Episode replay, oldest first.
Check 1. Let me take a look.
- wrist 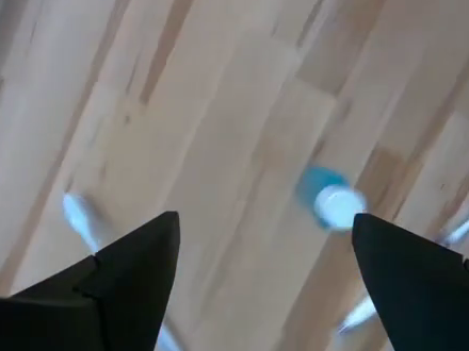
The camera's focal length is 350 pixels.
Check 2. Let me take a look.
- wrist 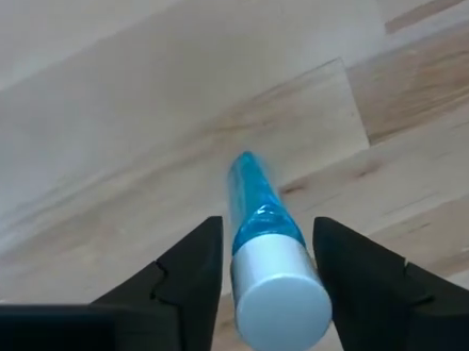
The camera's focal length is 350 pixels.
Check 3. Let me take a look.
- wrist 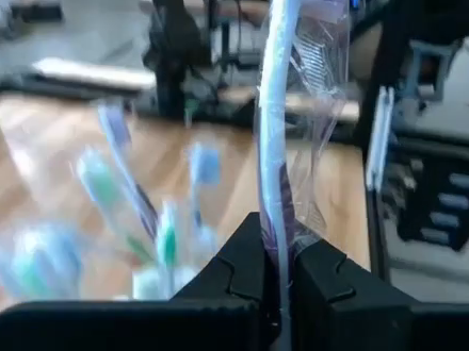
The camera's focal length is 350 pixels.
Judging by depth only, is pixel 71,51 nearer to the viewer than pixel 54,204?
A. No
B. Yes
A
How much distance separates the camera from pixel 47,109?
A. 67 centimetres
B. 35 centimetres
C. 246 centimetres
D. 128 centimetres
A
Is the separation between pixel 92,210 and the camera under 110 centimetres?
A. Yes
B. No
A
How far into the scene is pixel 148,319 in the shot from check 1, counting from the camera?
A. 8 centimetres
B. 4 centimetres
A
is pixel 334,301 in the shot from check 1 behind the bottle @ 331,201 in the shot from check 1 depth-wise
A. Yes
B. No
A
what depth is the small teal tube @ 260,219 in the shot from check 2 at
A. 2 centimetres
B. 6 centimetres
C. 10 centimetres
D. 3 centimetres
C
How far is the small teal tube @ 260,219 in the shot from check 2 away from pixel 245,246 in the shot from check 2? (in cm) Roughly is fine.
1 centimetre
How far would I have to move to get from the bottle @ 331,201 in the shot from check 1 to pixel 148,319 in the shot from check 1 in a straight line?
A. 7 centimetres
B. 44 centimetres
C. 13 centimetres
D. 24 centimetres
C
